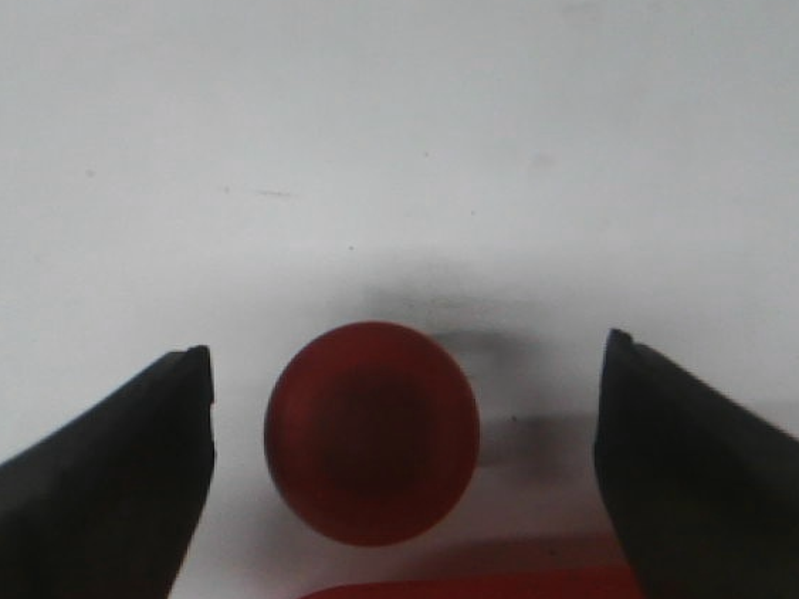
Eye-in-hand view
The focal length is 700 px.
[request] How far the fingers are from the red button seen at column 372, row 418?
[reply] Roughly 8 mm.
